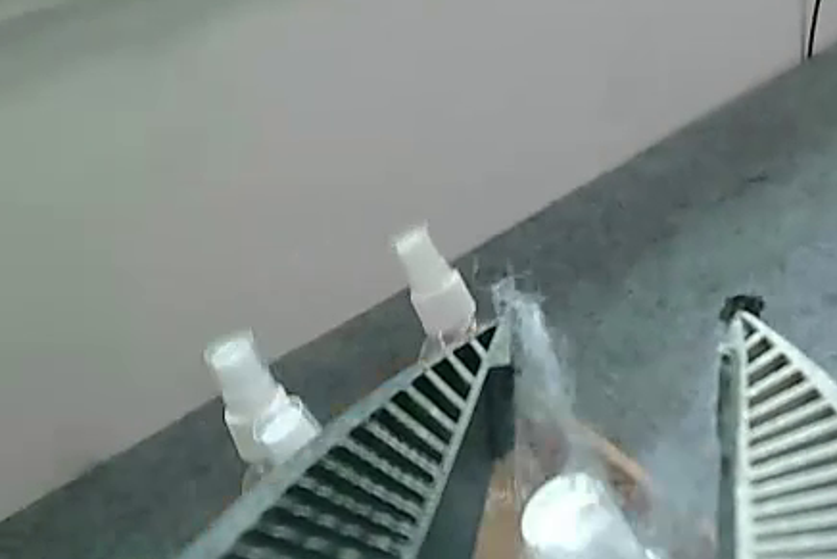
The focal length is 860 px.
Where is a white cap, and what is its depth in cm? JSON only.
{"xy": [444, 304], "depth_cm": 34.7}
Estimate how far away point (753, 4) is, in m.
0.69
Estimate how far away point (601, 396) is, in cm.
45.5
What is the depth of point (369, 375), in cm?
50.5
